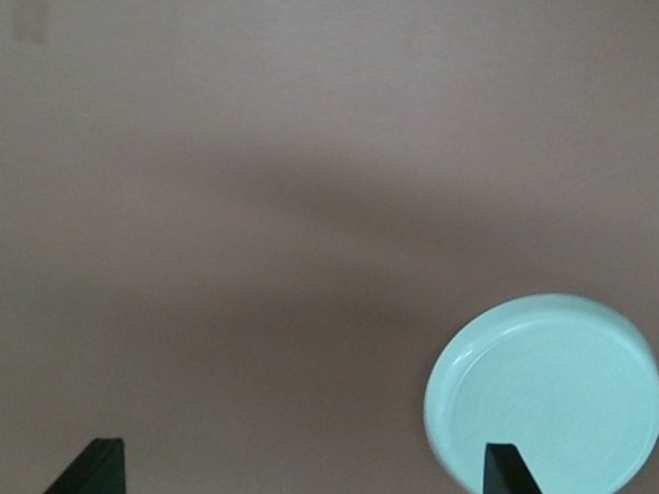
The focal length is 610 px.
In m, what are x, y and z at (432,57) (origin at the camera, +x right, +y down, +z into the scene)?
(0.069, -0.128, 0.404)

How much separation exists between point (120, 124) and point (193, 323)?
15.4cm

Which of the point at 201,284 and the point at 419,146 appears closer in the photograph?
the point at 419,146

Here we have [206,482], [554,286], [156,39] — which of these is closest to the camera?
[156,39]

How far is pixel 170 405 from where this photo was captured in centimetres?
48.0

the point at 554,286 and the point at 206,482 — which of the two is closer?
the point at 554,286

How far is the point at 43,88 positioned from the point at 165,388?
0.778ft

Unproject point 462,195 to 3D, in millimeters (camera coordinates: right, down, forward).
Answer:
(94, -37, 427)

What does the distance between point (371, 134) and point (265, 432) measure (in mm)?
244

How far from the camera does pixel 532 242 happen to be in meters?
0.43

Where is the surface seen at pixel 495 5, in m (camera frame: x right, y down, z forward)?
(0.110, -0.160, 0.394)

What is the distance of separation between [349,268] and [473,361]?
0.11 m

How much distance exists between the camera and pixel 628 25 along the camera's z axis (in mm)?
393

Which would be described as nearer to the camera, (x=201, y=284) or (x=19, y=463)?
(x=201, y=284)

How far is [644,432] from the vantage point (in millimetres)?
451

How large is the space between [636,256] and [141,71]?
1.225ft

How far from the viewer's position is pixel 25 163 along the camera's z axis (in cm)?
43.6

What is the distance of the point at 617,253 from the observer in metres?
0.43

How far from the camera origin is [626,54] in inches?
15.63

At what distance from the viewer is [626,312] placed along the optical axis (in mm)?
444

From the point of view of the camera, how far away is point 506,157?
1.375ft

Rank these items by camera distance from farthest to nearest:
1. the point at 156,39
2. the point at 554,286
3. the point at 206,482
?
the point at 206,482
the point at 554,286
the point at 156,39

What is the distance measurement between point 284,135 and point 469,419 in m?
0.25
